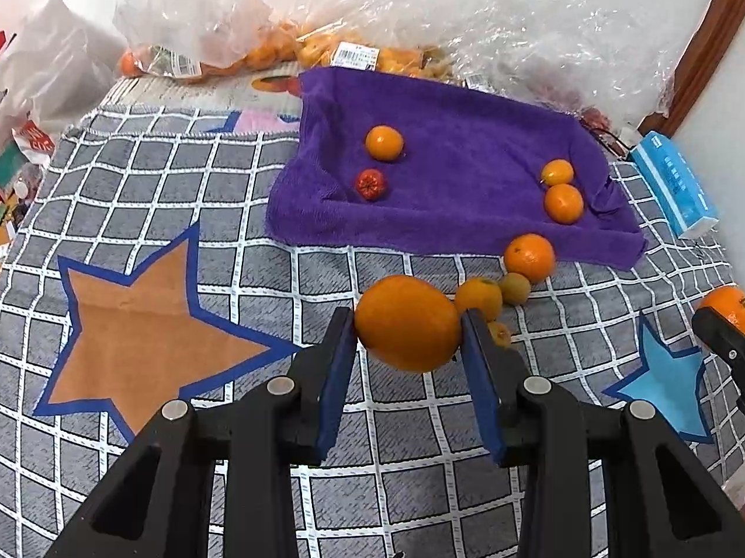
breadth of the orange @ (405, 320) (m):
0.036
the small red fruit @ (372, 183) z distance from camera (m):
0.284
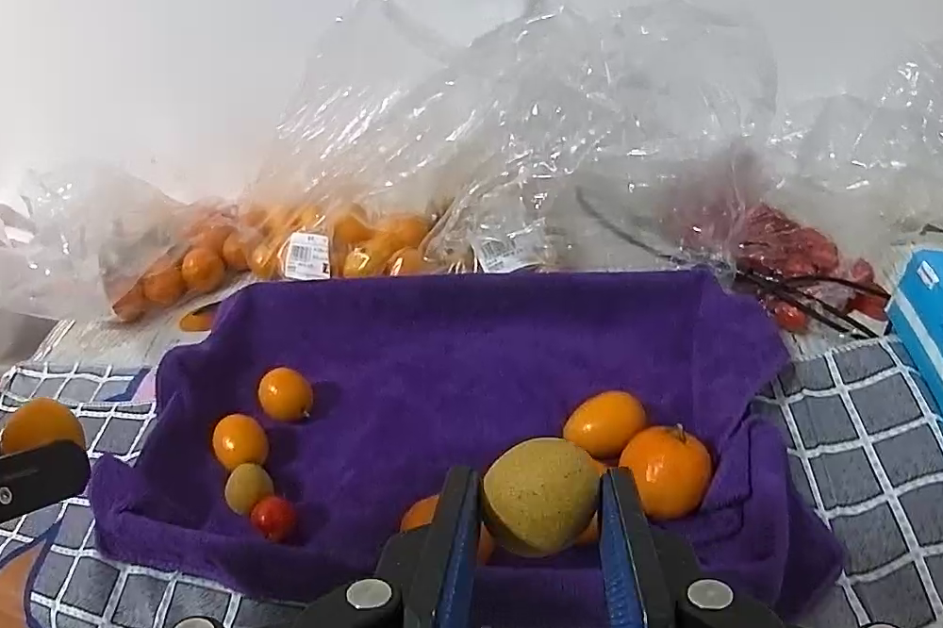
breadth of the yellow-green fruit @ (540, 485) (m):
0.022
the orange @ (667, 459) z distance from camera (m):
0.249
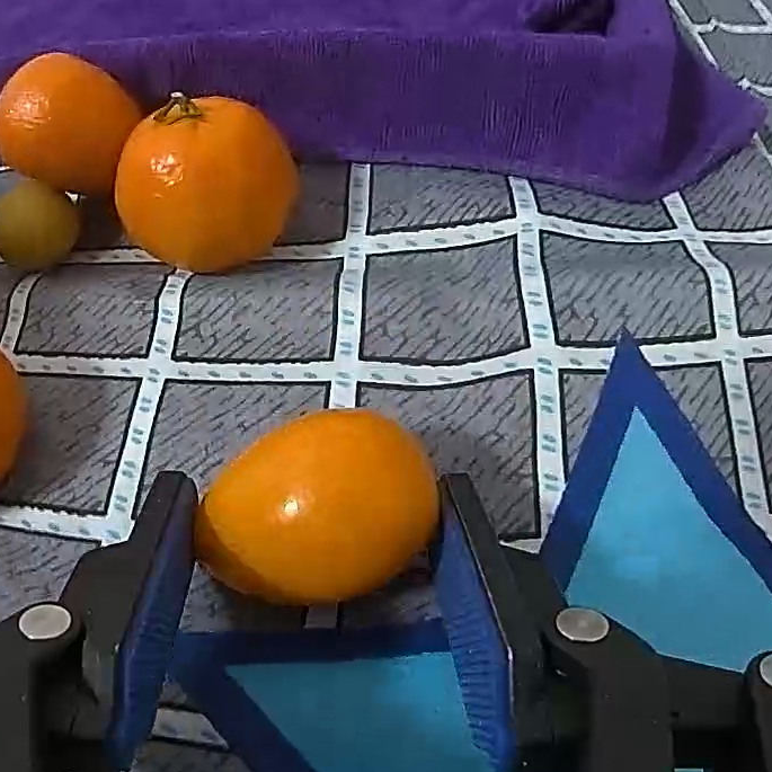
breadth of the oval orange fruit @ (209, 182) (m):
0.042
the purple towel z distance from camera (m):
0.229
